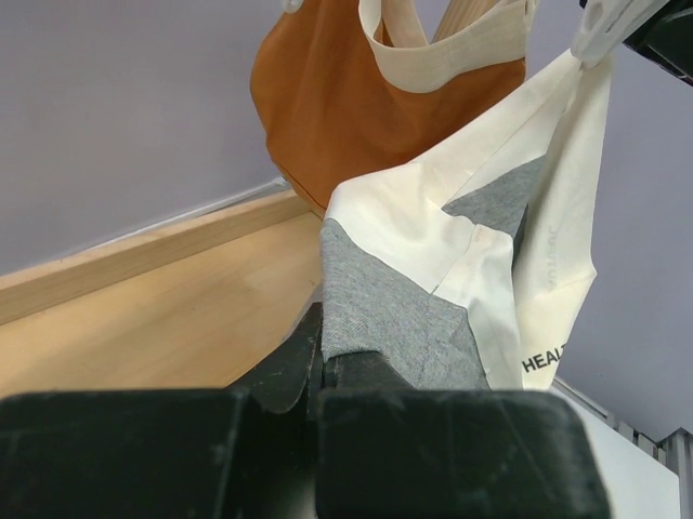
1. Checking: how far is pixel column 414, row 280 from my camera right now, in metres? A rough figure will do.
Depth: 0.18 metres.
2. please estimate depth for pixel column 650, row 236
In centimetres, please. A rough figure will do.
That's 52 centimetres.
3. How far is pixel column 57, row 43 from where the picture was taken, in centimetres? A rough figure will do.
Looks like 35 centimetres.
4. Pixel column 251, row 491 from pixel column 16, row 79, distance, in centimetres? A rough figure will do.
My estimate is 43 centimetres.
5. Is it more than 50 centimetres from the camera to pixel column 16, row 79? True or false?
false
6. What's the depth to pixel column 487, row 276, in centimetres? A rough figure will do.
Roughly 20 centimetres.
